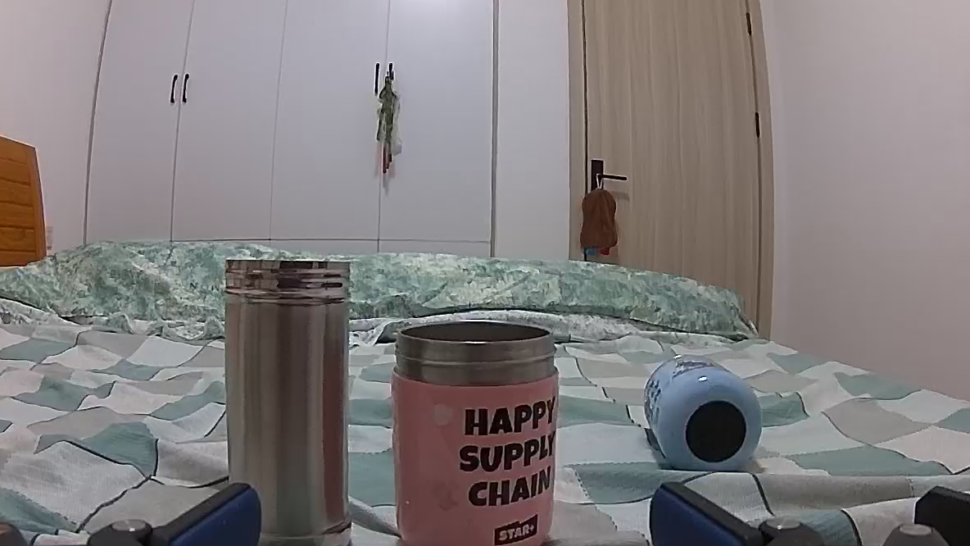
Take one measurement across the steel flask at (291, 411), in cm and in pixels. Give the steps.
Actual size ~ 5.9 cm
Edges: (226, 411), (348, 411)
Size in pixels = 348 - 226 = 122 px
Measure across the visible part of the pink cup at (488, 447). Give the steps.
Actual size ~ 7.7 cm
Edges: (394, 447), (555, 447)
Size in pixels = 555 - 394 = 161 px
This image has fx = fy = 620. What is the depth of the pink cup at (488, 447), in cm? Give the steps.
Depth = focal length * actual size / size in pixels = 620 * 7.7 / 161 = 29.7 cm
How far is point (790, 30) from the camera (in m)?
2.136
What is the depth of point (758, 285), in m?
2.425
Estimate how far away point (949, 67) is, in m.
1.257
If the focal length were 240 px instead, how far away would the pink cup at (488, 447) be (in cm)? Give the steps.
Depth = focal length * actual size / size in pixels = 240 * 7.7 / 161 = 11.5 cm
